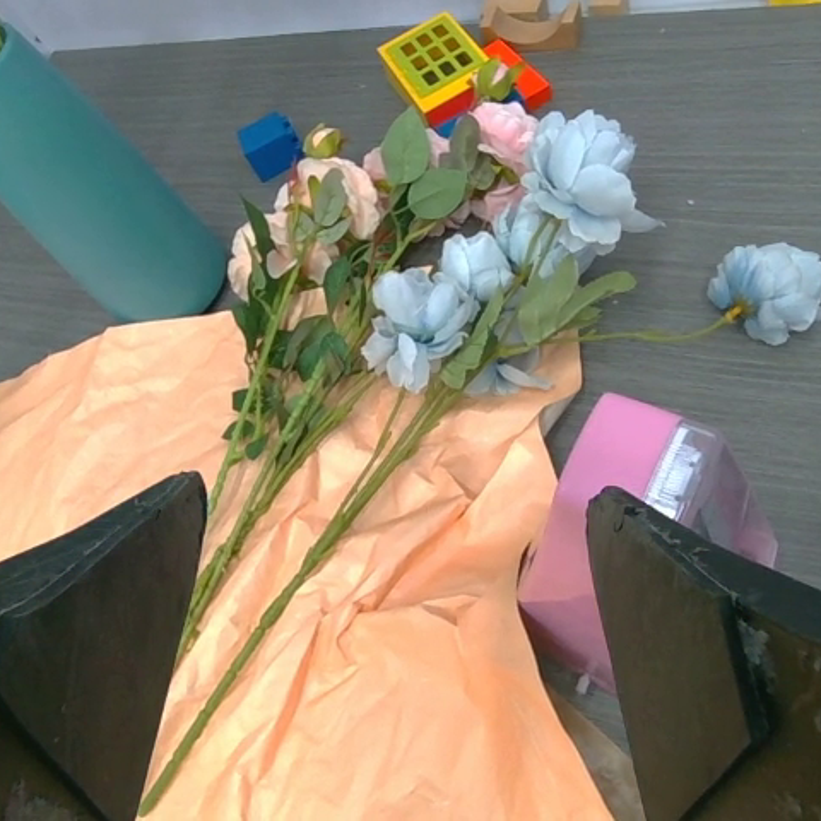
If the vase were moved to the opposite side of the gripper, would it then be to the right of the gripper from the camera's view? yes
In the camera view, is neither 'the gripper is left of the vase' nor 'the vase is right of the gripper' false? no
